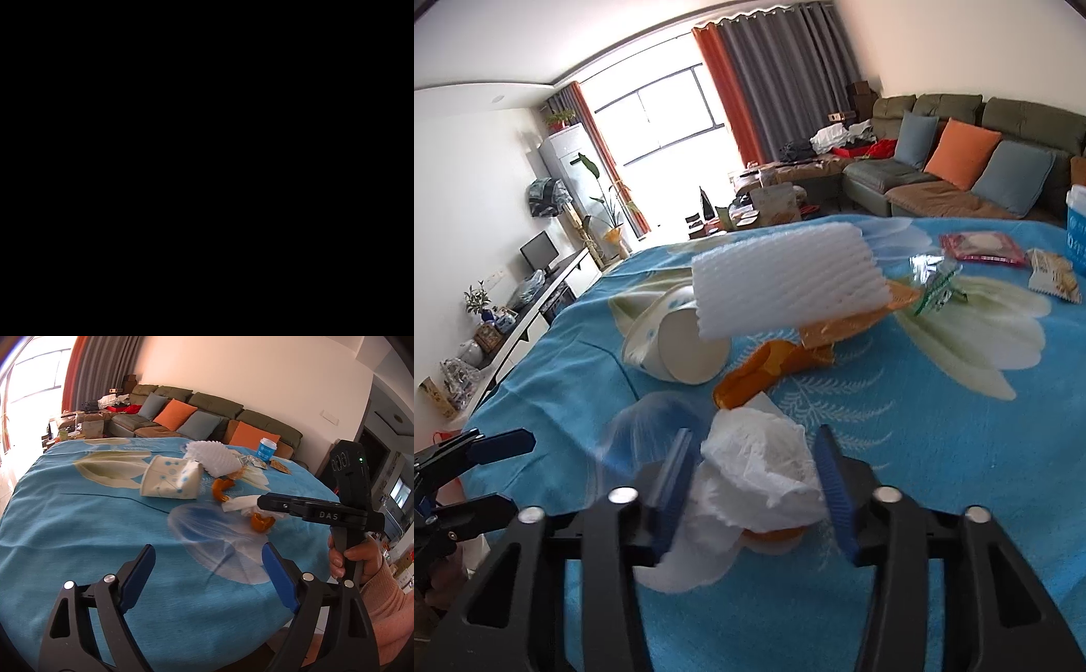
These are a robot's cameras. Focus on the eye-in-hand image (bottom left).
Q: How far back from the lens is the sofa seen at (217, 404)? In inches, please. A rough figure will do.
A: 61 in.
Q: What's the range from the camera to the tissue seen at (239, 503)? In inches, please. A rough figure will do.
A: 9 in.
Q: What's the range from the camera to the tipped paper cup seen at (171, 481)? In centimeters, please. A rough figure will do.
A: 19 cm.
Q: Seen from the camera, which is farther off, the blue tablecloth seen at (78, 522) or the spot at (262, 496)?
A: The spot at (262, 496).
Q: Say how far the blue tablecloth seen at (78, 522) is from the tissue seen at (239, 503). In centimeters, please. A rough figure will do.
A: 20 cm.
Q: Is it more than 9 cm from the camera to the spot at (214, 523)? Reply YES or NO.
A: YES.
